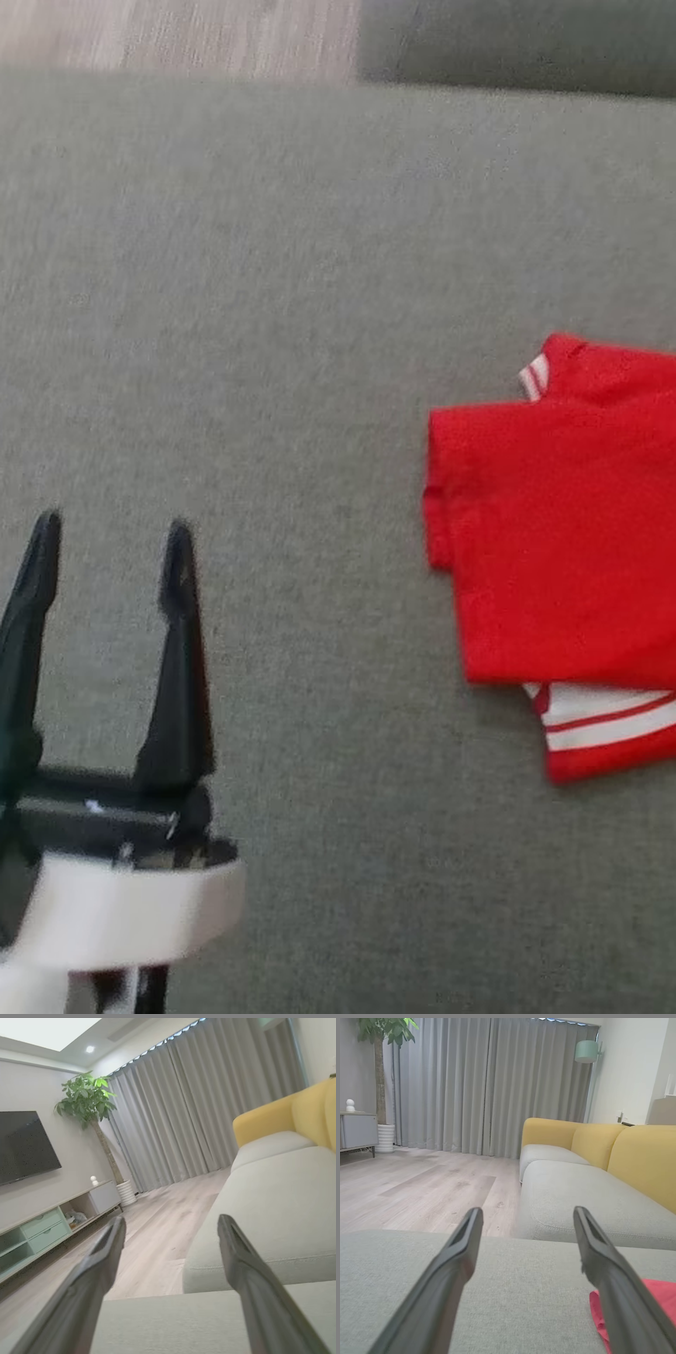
[INFO] the surface at (345, 1115) to the pale wooden floor @ (368, 1190) depth separation (feet): 1.7
[INFO] the pale wooden floor @ (368, 1190) to the surface at (429, 1223) dist (feet): 2.3
[INFO] front-most of the surface at (429, 1223), the surface at (349, 1154): surface at (429, 1223)
